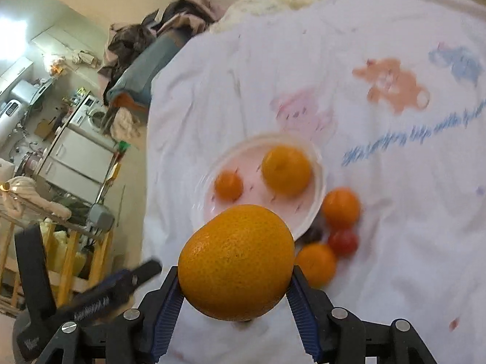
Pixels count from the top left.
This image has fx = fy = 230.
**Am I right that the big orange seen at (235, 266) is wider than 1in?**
Yep

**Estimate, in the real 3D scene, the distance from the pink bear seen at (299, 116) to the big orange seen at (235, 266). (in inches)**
11.9in

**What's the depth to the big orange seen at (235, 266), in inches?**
3.8in

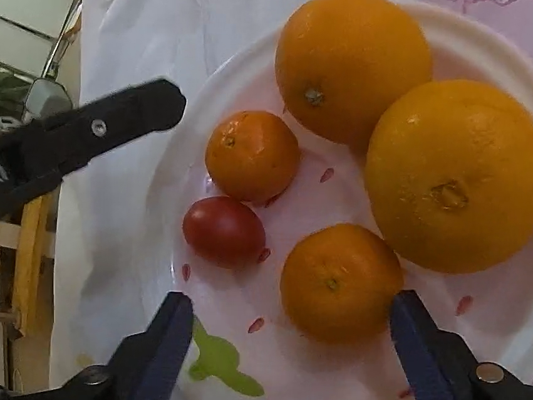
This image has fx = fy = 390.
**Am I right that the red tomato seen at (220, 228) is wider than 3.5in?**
Nope

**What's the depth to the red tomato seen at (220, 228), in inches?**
6.6in

